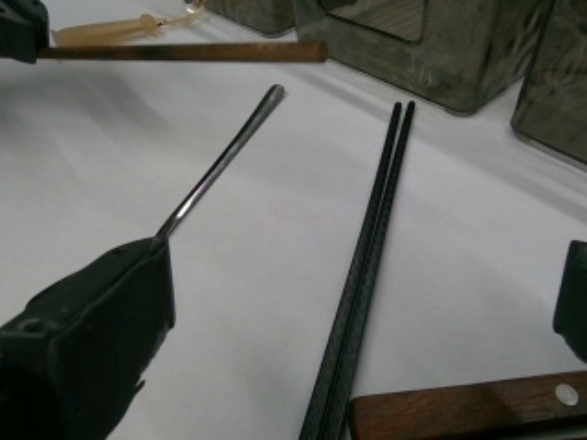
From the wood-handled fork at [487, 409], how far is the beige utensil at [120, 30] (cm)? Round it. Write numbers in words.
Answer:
Thirty-seven centimetres
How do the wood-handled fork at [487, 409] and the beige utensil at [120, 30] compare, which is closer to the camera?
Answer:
The wood-handled fork
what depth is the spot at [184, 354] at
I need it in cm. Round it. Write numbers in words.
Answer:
Fourteen centimetres
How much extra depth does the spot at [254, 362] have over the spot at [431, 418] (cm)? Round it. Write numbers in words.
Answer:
Three centimetres
